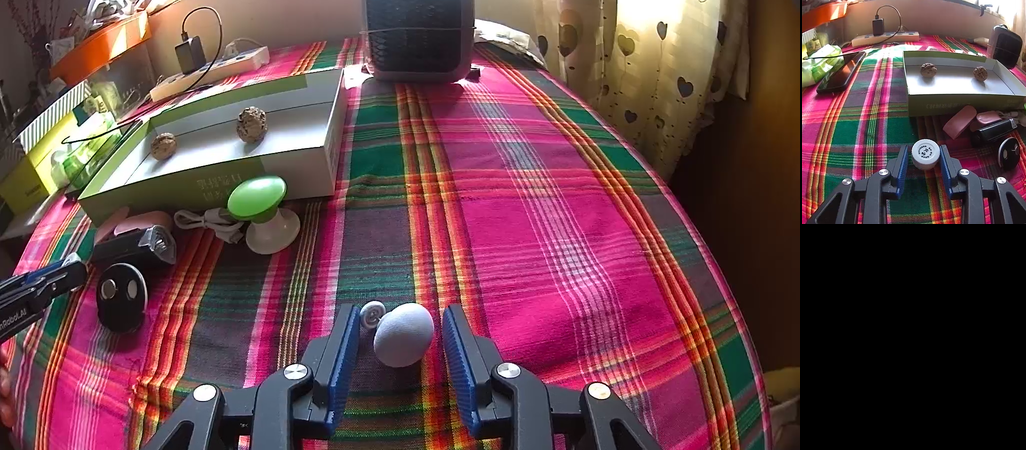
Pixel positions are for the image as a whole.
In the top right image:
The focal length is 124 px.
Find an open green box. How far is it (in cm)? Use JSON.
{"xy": [963, 101], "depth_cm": 14.9}
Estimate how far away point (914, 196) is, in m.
0.099
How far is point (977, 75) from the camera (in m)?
0.224
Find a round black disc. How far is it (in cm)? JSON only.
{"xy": [1009, 153], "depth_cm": 11.3}
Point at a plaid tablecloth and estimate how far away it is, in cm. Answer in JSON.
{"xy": [843, 133], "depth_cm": 13.3}
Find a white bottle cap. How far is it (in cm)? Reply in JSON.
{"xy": [926, 156], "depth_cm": 10.8}
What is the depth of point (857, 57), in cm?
25.5
